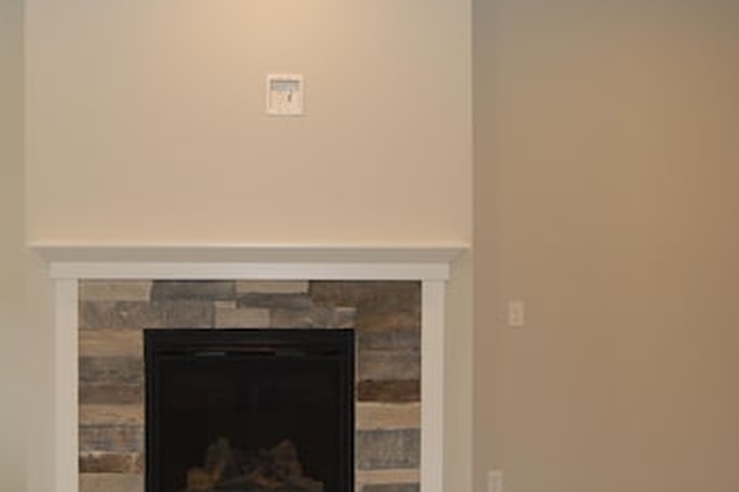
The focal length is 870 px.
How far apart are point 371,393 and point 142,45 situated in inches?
64.7

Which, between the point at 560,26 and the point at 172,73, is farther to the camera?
the point at 560,26

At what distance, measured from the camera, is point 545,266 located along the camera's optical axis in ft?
13.5

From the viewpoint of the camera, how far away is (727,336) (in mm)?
4263

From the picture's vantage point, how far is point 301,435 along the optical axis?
11.5 feet

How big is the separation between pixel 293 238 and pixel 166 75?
2.68ft

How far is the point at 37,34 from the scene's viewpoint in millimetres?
3284

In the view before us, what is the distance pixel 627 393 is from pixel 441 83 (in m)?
1.73

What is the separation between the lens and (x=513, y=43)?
4.07 meters

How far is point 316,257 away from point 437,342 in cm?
59

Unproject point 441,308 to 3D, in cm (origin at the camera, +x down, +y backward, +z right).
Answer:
(24, -351, 28)

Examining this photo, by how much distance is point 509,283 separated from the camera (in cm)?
410

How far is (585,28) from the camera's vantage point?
162 inches

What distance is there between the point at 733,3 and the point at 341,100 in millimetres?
2027

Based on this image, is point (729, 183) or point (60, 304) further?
point (729, 183)

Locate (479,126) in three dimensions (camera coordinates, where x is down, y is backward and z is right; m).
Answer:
(-0.55, -4.06, 0.50)

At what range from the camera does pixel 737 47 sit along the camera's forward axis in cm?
422

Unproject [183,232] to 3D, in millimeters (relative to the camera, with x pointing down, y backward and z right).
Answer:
(-54, -3385, -735)

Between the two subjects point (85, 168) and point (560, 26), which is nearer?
point (85, 168)

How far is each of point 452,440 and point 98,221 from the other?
5.42 feet

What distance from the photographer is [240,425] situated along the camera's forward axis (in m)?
3.49
